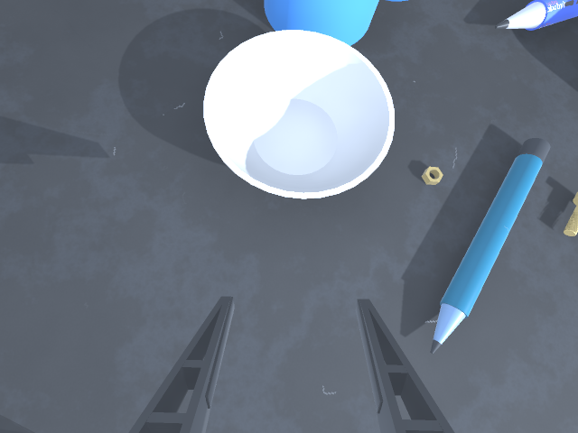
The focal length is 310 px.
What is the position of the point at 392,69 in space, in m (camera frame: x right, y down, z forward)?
(0.070, -0.100, 0.209)

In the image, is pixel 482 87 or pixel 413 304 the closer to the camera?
pixel 413 304

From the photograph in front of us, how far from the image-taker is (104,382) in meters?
0.146

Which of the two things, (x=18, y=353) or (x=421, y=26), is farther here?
(x=421, y=26)

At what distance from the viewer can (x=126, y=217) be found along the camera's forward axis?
0.167 meters

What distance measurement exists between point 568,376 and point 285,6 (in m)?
0.262

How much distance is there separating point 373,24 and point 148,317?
0.236m

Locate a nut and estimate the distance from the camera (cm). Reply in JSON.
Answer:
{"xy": [433, 171], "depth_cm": 18.8}

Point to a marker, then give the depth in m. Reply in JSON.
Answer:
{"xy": [489, 239], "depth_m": 0.168}

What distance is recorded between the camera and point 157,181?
0.571 ft

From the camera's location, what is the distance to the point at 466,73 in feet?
0.700

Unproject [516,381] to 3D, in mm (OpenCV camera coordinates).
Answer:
(120, 87, 163)

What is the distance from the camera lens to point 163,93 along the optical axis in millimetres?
189

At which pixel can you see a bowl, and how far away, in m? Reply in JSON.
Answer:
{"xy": [299, 114], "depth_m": 0.189}

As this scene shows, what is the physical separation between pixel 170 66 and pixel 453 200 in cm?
19.5

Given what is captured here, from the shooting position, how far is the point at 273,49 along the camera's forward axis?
17.4 cm

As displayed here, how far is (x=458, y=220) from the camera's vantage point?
184 millimetres

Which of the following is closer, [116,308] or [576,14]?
[116,308]

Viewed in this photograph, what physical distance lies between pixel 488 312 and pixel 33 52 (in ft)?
1.012

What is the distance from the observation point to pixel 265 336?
0.158 m
